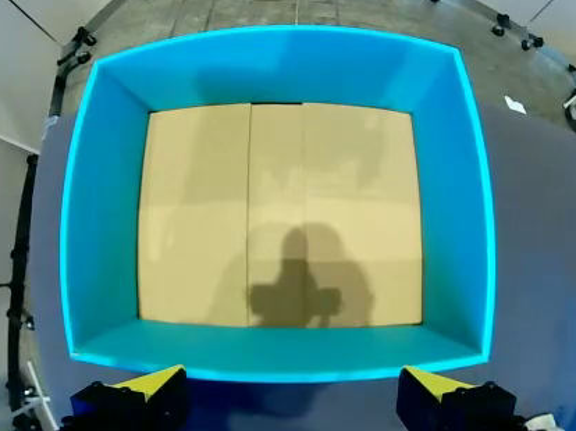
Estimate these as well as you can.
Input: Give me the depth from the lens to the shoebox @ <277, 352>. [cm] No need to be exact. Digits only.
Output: 23
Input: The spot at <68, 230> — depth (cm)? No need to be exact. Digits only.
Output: 21
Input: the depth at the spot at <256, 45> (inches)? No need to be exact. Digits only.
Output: 10
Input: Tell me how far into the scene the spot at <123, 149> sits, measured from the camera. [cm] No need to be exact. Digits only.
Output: 31
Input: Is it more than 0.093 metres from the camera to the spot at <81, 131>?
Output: yes
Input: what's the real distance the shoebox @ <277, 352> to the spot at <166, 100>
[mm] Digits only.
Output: 328
